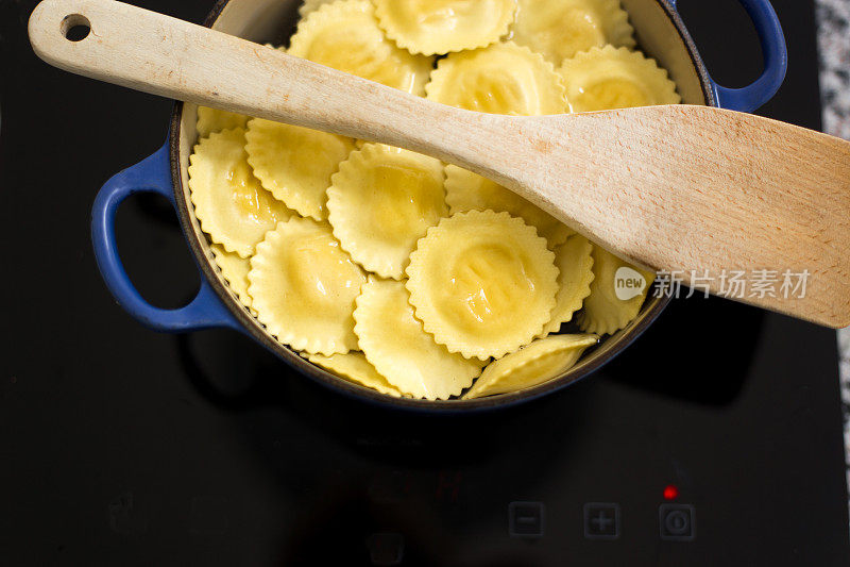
> How far should the jaws open to grab the yellow pasta dough near 482,283 (centimetres)? Round it. Return JSON.
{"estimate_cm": 6}
> From where this photo was taken, how far away is the pot handle near 115,269 (centimetres)? Round it. Return JSON.
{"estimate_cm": 38}
> Give me the range from the camera to the yellow pasta dough near 482,283. Use centimetres. Round it. Return JSON.
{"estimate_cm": 42}
> how far the pot handle near 115,269 from the yellow pasta dough near 482,283
Use centimetres. Round it. Return JSON.
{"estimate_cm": 15}
